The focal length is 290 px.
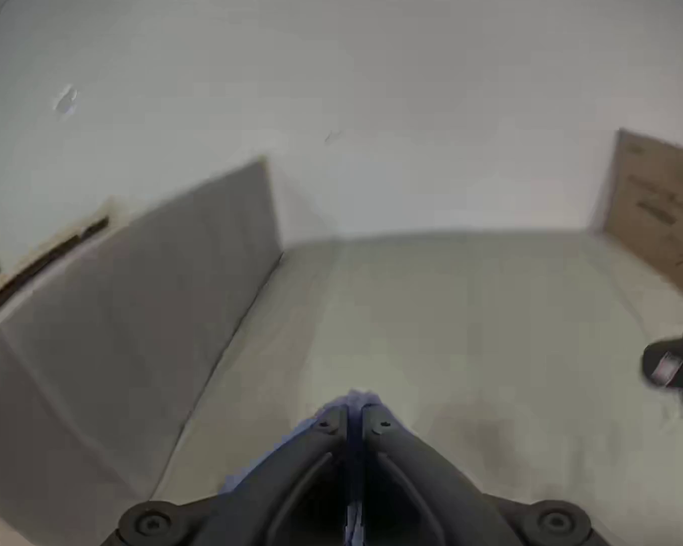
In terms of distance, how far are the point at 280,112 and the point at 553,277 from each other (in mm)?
1066

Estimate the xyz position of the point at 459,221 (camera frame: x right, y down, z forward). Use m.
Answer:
(0.470, -0.213, 1.069)

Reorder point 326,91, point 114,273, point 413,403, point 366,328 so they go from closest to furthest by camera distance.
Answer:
point 114,273, point 413,403, point 366,328, point 326,91

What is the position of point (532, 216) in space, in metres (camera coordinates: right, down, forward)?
(0.798, -0.252, 1.017)

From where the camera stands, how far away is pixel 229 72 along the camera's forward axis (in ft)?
2.82

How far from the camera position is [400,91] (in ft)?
2.83

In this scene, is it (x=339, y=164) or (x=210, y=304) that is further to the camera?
(x=339, y=164)

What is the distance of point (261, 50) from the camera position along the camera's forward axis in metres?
0.82

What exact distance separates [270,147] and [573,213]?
51.34 inches

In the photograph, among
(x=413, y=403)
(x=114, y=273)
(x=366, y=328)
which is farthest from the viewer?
(x=366, y=328)

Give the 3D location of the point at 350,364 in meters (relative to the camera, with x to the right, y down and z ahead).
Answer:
(0.018, 0.182, 0.550)

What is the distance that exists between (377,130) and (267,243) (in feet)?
1.83

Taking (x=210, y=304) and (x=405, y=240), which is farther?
(x=405, y=240)

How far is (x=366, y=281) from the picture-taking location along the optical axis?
32.56 inches

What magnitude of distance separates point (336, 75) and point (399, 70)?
216 millimetres

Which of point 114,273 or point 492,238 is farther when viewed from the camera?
point 492,238

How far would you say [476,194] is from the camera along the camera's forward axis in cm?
101.0

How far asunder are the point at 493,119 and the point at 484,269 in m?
0.58

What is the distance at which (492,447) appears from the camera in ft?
1.10

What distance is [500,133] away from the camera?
0.88 meters

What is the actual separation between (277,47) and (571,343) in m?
1.25

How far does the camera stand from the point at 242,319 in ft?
2.40

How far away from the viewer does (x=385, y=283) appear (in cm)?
80.0
